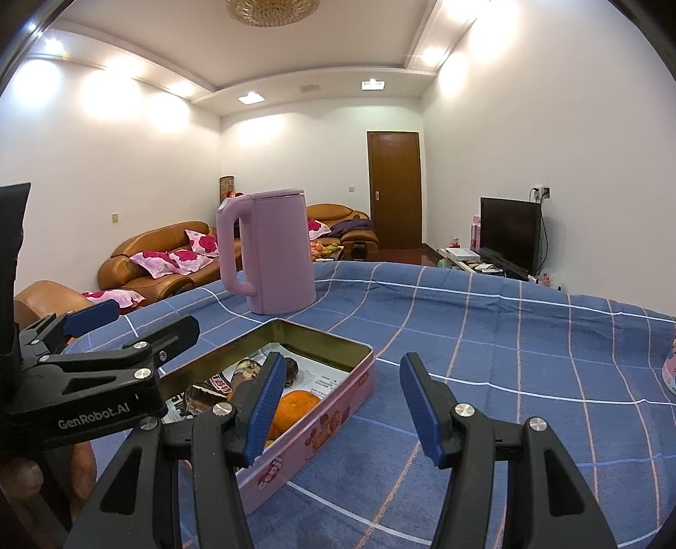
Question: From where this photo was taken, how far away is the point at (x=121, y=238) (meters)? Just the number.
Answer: 2.11

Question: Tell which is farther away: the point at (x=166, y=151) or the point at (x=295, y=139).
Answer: point at (x=295, y=139)

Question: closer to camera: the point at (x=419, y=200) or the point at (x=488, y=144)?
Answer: point at (x=488, y=144)

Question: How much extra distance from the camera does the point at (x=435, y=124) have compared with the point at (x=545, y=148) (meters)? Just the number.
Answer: 2.10

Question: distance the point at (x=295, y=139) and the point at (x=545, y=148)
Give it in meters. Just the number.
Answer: 3.84

